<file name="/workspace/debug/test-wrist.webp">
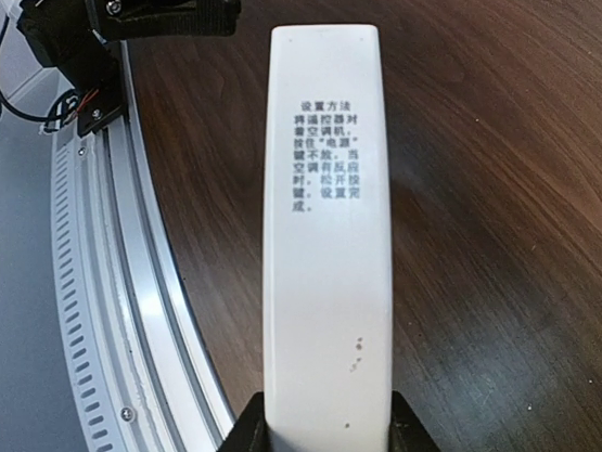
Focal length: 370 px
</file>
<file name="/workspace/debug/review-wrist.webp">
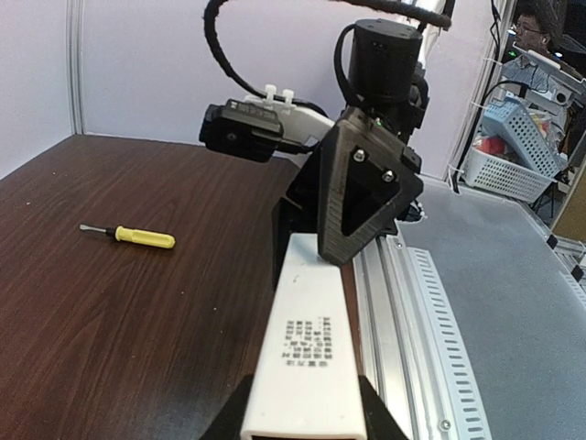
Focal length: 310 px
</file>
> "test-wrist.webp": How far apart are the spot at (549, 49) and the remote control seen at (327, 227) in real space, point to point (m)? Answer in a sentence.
A string stretched from the spot at (549, 49) to the remote control seen at (327, 227) would measure 0.332 meters.
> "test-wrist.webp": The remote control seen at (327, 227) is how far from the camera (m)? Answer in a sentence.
The distance from the camera to the remote control seen at (327, 227) is 0.078 meters.
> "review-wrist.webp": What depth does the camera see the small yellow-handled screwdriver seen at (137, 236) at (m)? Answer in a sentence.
Seen from the camera, the small yellow-handled screwdriver seen at (137, 236) lies at a depth of 0.352 meters.
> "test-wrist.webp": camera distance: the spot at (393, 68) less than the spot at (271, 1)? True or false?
true
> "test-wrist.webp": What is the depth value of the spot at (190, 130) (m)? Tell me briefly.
The spot at (190, 130) sits 0.319 meters from the camera.
